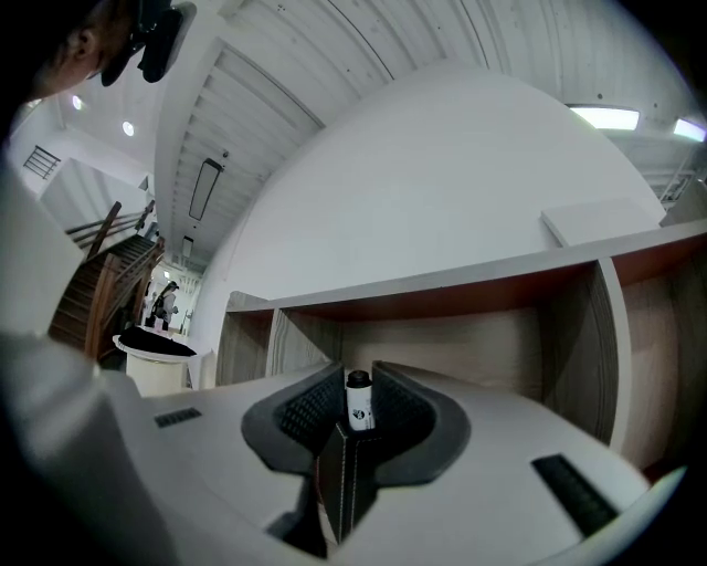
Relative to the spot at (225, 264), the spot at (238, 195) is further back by 1.6 feet.
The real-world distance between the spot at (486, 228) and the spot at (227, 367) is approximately 2.1 feet.
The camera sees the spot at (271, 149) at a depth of 4.4 feet.
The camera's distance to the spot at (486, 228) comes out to 0.7 feet.
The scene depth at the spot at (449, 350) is 0.6 feet.
